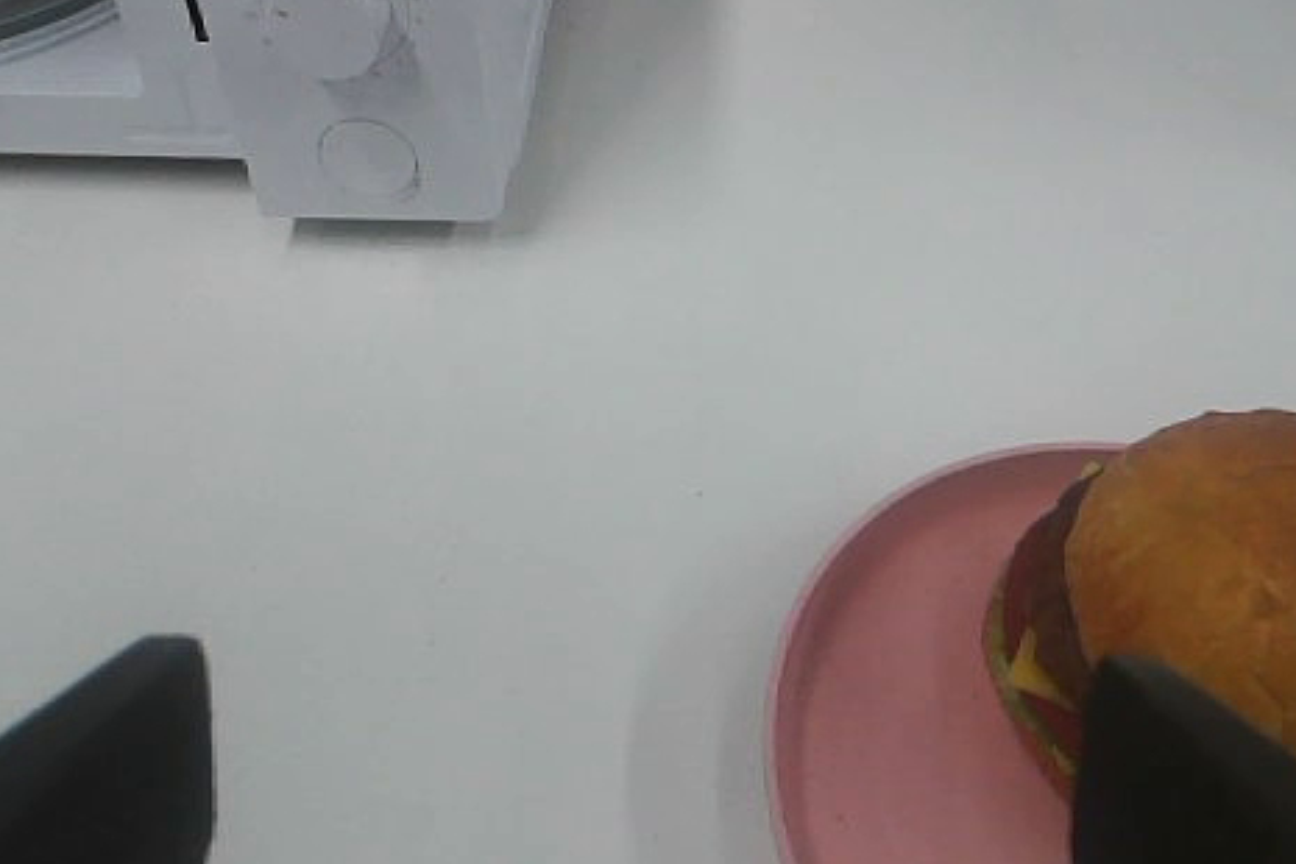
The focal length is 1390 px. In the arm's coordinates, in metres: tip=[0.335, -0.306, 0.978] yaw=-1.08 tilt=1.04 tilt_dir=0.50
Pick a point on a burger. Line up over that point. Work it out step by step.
Burger: pixel (1286, 583)
Going straight down, the gripper lands: below the image
Gap right in the image ≈ 0.134 m
Gap up in the image ≈ 0.101 m
Image right, in the arm's axes = (cos(yaw), sin(yaw)) = (cos(-1.08), sin(-1.08)) = (0.471, -0.882)
Image up, in the arm's axes = (-sin(yaw), cos(yaw)) = (0.882, 0.471)
Move = gap right × image right + gap up × image up = 0.134 × (0.471, -0.882) + 0.101 × (0.882, 0.471) = (0.152, -0.071) m
Target = tip + move = (0.335, -0.306) + (0.152, -0.071) = (0.487, -0.377) m
Length of the move = √(0.152² + (-0.071)²) = 0.168 m
Lined up before moving (within 0.02 m)? 0.168 ≥ 0.02, so no
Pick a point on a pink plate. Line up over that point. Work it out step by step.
Pink plate: pixel (909, 770)
Going straight down, the gripper lands: below the image
Gap right in the image ≈ 0.068 m
Gap up in the image ≈ 0.097 m
Image right, in the arm's axes = (cos(yaw), sin(yaw)) = (cos(-1.08), sin(-1.08)) = (0.471, -0.882)
Image up, in the arm's axes = (-sin(yaw), cos(yaw)) = (0.882, 0.471)
Move = gap right × image right + gap up × image up = 0.068 × (0.471, -0.882) + 0.097 × (0.882, 0.471) = (0.118, -0.014) m
Target = tip + move = (0.335, -0.306) + (0.118, -0.014) = (0.453, -0.320) m
Length of the move = √(0.118² + (-0.014)²) = 0.119 m
Lined up before moving (within 0.02 m)? 0.119 ≥ 0.02, so no
